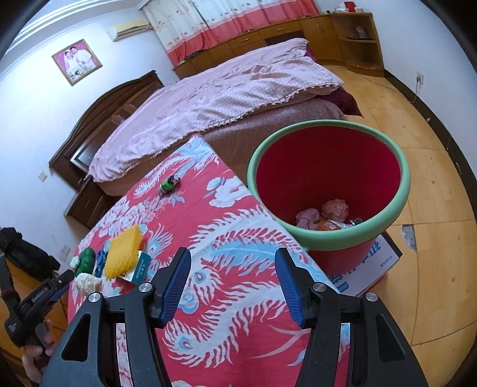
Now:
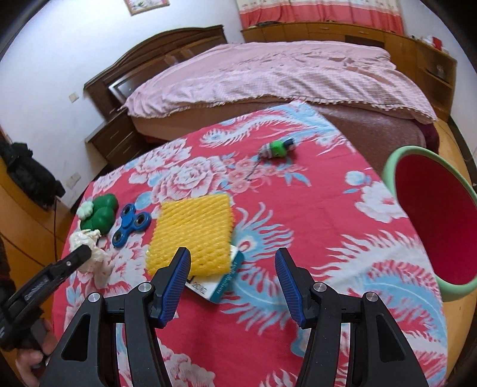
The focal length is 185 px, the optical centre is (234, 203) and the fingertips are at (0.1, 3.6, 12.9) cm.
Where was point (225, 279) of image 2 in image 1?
[139, 270]
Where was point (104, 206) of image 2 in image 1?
[86, 255]
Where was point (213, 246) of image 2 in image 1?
[127, 253]
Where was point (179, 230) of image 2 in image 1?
[115, 252]
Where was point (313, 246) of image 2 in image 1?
[181, 239]
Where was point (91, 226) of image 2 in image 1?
[81, 270]
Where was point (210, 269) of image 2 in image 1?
[127, 264]
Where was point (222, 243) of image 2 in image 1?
[130, 251]
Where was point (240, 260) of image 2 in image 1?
[148, 258]
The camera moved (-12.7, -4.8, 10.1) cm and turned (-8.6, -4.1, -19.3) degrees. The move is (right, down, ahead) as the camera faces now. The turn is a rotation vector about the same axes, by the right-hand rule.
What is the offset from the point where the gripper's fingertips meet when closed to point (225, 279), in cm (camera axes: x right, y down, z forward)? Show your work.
Same point in image 1: (139, 270)
Lens distortion: too large to triangulate
Estimated depth: about 13.7 cm
Right of the camera: about -0.7 cm
Down from the camera: about 5.9 cm
Offset = (right, down, depth) - fingertips = (-0.7, 5.9, 13.7) - (0.1, 3.6, 12.9) = (-0.8, 2.3, 0.8) cm
Between the fingers? no
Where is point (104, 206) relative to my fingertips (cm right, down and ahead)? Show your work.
Same point in image 1: (86, 255)
Lens distortion: significant, but it mostly cancels in the depth
With the camera's turn undone = (86, 255) rotated by (8.6, 4.1, 19.3) degrees = (104, 179)
Shift in y = 179 - 206 = -27 px
Pixels from centre = 179 - 203 = -24 px
Depth = (focal length * move down - pixels from centre * move ahead) / shift = (185 * (-4.8) - (-24) * 10.1) / (-27) = (-888 - (-242.4)) / (-27) = -645.6 / (-27) = 23.9 cm
Right of the camera: about -20.5 cm
Down from the camera: about 0.4 cm
Offset = (right, down, depth) - fingertips = (-20.5, 0.4, 23.9) - (0.1, 3.6, 12.9) = (-20.6, -3.2, 11.0) cm
Between the fingers? no
